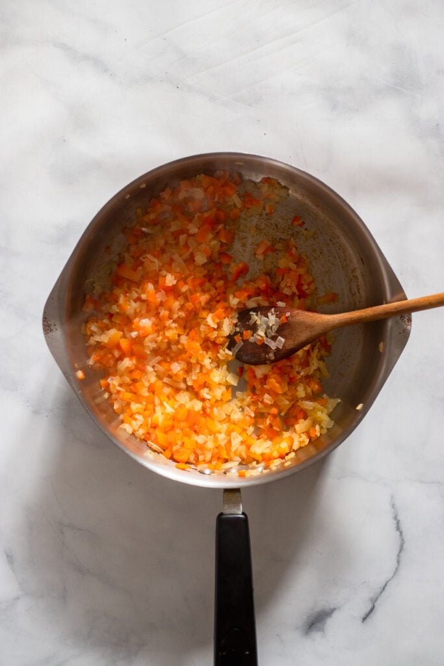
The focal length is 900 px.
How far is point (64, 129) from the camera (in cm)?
58.0
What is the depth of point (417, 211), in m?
0.586
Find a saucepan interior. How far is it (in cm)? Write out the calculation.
Position in the image: (328, 265)
Edge pixels: (49, 300), (403, 297)
Apparent size = √((403 - 49)² + (300 - 297)²) = 354 px
Physical size ≈ 21.5 cm
Depth = focal length · physical size / apparent size = 900 · 21.5 / 354 = 54.7 cm
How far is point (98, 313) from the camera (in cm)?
56.6
